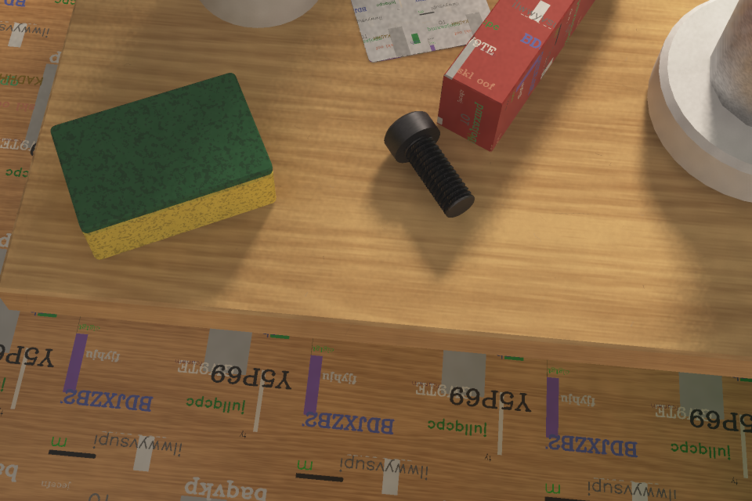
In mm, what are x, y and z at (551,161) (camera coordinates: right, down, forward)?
(106, -54, 633)

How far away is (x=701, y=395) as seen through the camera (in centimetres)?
131.5

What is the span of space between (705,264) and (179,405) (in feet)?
2.726

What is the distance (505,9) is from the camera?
0.619 metres

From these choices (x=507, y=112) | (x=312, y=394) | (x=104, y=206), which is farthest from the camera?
(x=312, y=394)

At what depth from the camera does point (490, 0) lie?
68.6cm

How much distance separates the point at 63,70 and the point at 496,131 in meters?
0.270

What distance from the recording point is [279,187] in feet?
2.034

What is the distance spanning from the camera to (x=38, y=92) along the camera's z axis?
149.0 centimetres

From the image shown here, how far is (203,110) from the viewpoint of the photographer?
1.954 feet

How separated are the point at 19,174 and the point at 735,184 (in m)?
1.076

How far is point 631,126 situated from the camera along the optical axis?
0.646 m

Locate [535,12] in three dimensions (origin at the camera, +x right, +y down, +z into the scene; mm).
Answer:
(94, -140, 618)

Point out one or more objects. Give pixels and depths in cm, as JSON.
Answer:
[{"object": "sponge", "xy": [164, 165], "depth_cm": 57.9}]

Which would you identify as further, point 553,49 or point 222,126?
point 553,49

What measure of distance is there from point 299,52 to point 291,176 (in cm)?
9.0

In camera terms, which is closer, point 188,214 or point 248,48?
point 188,214

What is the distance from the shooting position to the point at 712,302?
594 millimetres
